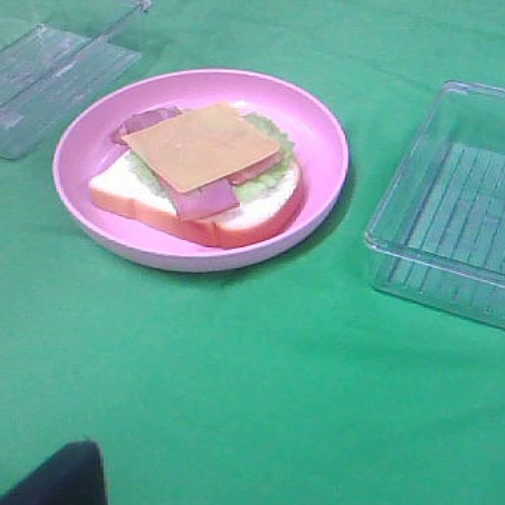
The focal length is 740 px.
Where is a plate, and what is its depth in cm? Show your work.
Pixel: (86, 151)
Endpoints: (54, 170), (345, 170)
Size in pixels = 345 - 54 = 291 px
Actual size: about 20.1 cm
Depth = focal length * actual size / size in pixels = 740 * 20.1 / 291 = 51.1 cm
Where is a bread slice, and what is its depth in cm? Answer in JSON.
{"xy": [129, 191], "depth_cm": 50.2}
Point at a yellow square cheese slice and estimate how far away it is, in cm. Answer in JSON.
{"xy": [205, 144], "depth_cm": 52.1}
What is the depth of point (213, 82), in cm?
59.7
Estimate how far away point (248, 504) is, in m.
0.380
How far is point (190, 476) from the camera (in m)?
0.391
